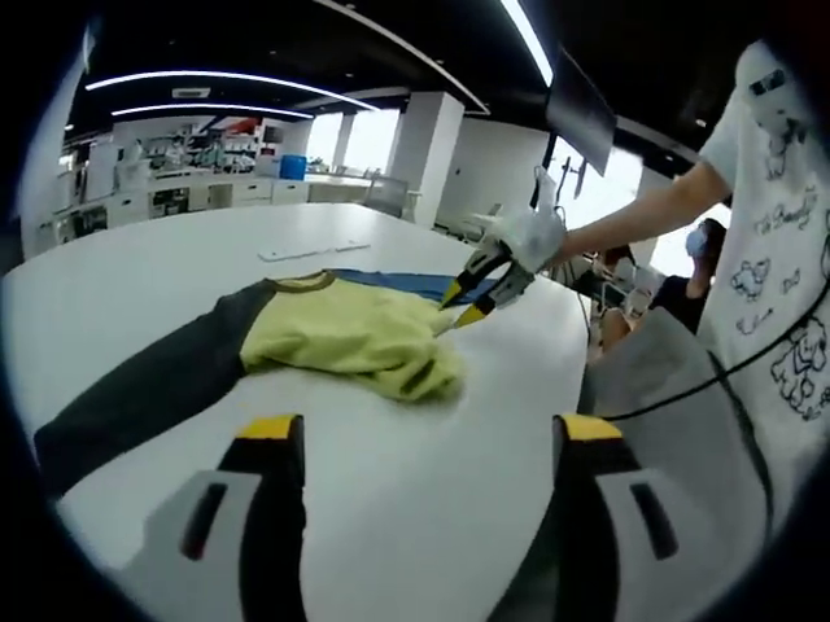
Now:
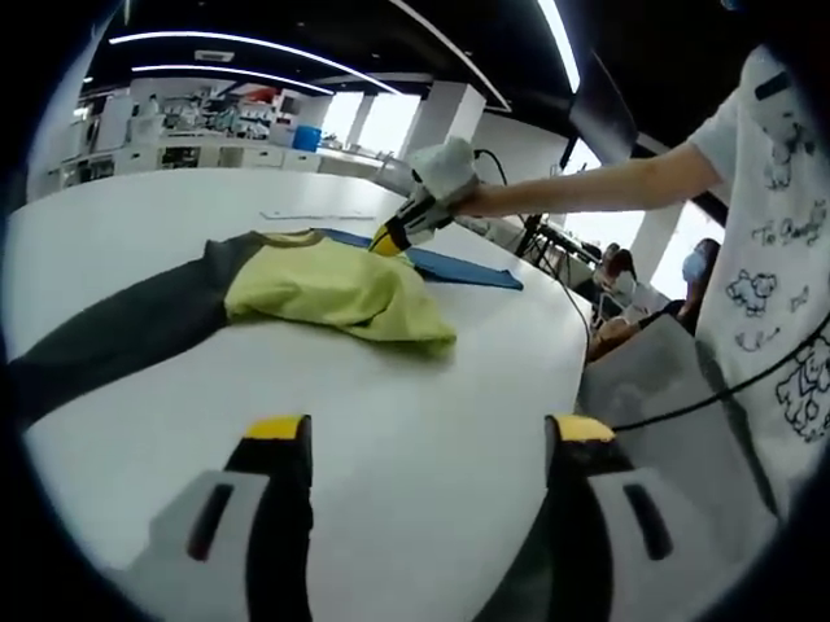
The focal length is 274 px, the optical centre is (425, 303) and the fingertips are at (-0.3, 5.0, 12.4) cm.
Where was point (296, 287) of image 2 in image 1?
[303, 336]
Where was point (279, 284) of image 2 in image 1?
[288, 333]
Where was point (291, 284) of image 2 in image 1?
[298, 334]
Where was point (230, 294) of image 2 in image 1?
[245, 346]
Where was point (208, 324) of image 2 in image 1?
[225, 379]
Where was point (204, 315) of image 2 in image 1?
[221, 370]
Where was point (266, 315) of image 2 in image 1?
[280, 363]
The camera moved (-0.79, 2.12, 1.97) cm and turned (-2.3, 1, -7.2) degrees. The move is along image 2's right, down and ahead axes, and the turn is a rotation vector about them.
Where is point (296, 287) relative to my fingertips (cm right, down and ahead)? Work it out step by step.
In image 1: (303, 336)
Lens distortion: too large to triangulate
Estimated depth ≈ 24.5 cm
Right of the camera ≈ -12.6 cm
Down from the camera ≈ -1.6 cm
Offset = (right, down, depth) - fingertips = (-12.6, -1.6, 24.5) - (-0.3, 5.0, 12.4) = (-12.3, -6.6, 12.1) cm
Is that point where the fingertips would close? no
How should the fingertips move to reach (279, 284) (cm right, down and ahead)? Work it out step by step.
In image 1: (288, 333)
Lens distortion: too large to triangulate
Estimated depth ≈ 24.2 cm
Right of the camera ≈ -14.4 cm
Down from the camera ≈ -1.8 cm
Offset = (right, down, depth) - fingertips = (-14.4, -1.8, 24.2) - (-0.3, 5.0, 12.4) = (-14.1, -6.8, 11.8) cm
Is that point where the fingertips would close? no
